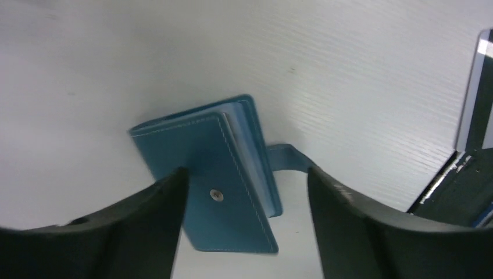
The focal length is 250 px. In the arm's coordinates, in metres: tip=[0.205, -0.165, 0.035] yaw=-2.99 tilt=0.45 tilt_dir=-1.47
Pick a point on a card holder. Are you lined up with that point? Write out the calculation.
Card holder: at (206, 139)
Going straight down, the gripper lands at: (247, 171)
Offset right in the picture ≈ -0.022 m
Offset up in the picture ≈ 0.023 m
Picture right, in the arm's axes = (cos(yaw), sin(yaw)) = (cos(-2.99), sin(-2.99)) = (-0.989, -0.151)
Picture up, in the arm's axes = (-sin(yaw), cos(yaw)) = (0.151, -0.989)
Move = offset right · picture right + offset up · picture up = -0.022 · (-0.989, -0.151) + 0.023 · (0.151, -0.989) = (0.025, -0.019) m
New position = tip + move = (0.205, -0.165) + (0.025, -0.019) = (0.230, -0.184) m
Distance to move = √(0.025² + (-0.019)²) = 0.031 m
Lined up (within 0.02 m)? 0.031 ≥ 0.02, so no
